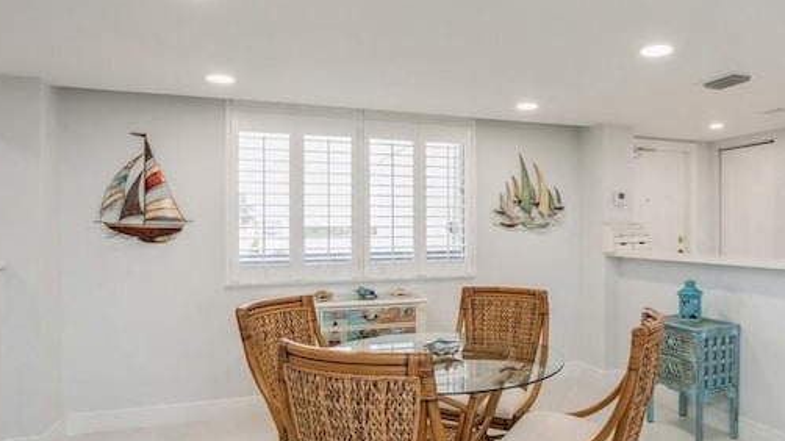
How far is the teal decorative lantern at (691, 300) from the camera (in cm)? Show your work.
Edges: (689, 279), (689, 321)
Physical size ≈ 27.7 cm
Apparent size = 321 - 279 = 42 px
Focal length ≈ 560 px
Distance = focal length · physical size / apparent size = 560 · 27.7 / 42 = 369.3 cm
